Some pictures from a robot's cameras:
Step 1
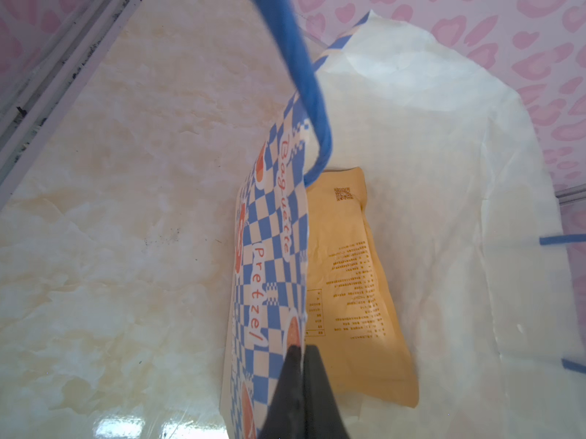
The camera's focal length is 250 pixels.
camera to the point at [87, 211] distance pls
Around 30.1 cm.
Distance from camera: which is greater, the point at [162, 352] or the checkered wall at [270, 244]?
the point at [162, 352]
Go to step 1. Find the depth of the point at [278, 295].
Its depth is about 11.5 cm.
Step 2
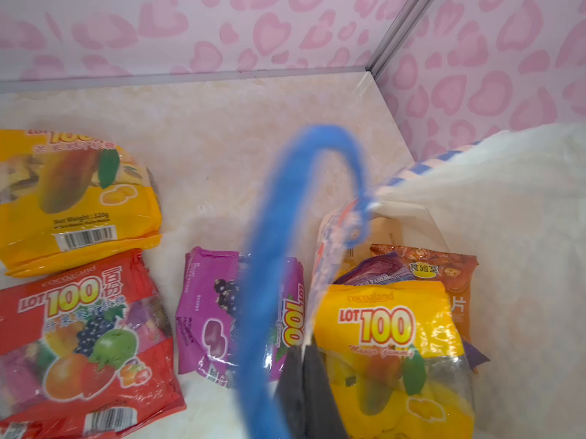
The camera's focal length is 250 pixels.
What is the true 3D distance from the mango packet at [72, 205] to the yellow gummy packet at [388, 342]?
Approximately 31.1 cm.
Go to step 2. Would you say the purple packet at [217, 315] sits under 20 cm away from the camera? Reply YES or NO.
NO.
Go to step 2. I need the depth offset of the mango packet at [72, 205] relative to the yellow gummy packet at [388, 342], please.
Roughly 11.4 cm farther from the camera.
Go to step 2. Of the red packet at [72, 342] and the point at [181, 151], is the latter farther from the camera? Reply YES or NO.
YES.
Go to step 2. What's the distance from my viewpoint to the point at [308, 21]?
It's 45.1 cm away.
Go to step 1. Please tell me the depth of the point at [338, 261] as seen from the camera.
Somewhere near 28.5 cm.
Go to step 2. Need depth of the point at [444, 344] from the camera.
I'd estimate 13.5 cm.
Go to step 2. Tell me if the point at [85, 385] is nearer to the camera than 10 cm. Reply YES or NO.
NO.
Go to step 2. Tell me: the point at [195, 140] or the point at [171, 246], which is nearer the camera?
It's the point at [171, 246].
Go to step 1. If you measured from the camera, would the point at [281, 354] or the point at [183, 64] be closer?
The point at [281, 354], I think.
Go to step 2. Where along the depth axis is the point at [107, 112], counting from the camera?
It's 37.1 cm away.
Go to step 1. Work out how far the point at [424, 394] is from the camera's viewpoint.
23.3 cm from the camera.
